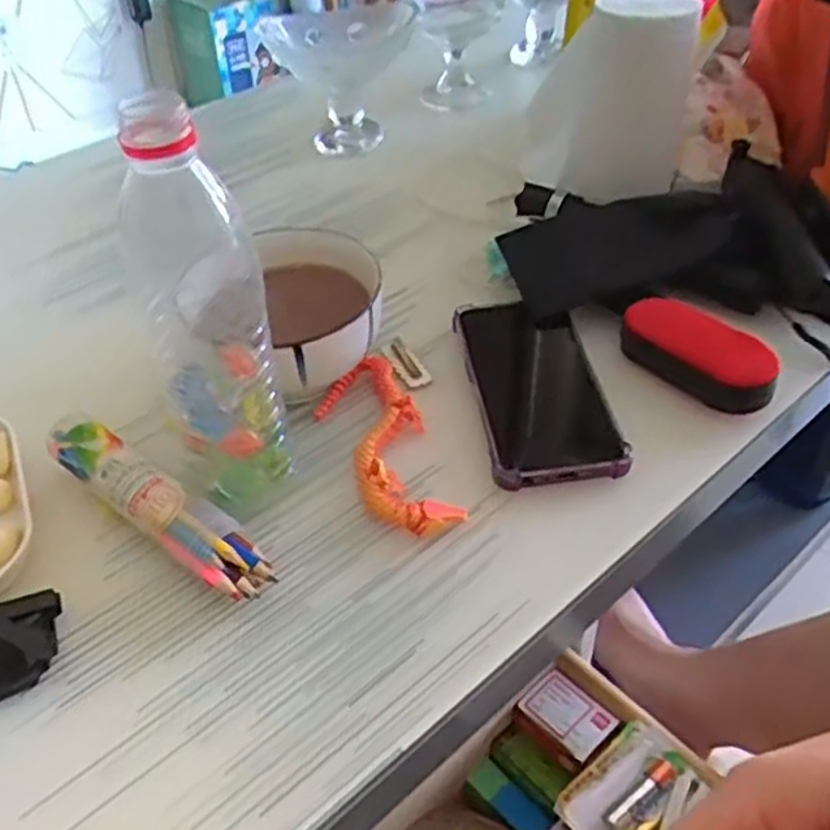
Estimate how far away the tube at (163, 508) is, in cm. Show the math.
Edge pixels: (58, 424), (262, 585)
Actual size ≈ 14.1 cm
Size in the image = √((262 − 58)² + (585 − 424)²) = 260 px
Focal length ≈ 820 px
Distance from the camera = focal length × actual size / size in the image = 820 × 14.1 / 260 = 44.5 cm
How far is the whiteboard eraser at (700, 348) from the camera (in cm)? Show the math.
Edge pixels: (623, 315), (774, 393)
Actual size ≈ 10.4 cm
Size in the image = √((774 − 623)² + (393 − 315)²) = 170 px
Distance from the camera = focal length × actual size / size in the image = 820 × 10.4 / 170 = 50.2 cm
